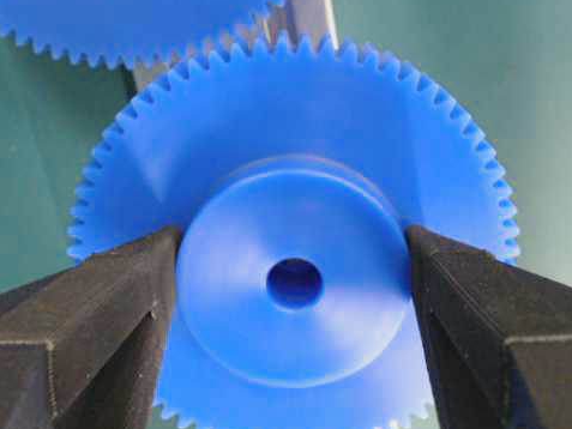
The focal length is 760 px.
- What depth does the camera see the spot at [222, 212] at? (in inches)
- 5.6 in
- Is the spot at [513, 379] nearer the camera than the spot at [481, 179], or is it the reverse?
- The spot at [513, 379]
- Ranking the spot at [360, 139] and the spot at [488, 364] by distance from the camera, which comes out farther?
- The spot at [360, 139]
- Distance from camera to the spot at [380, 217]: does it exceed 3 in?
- Yes
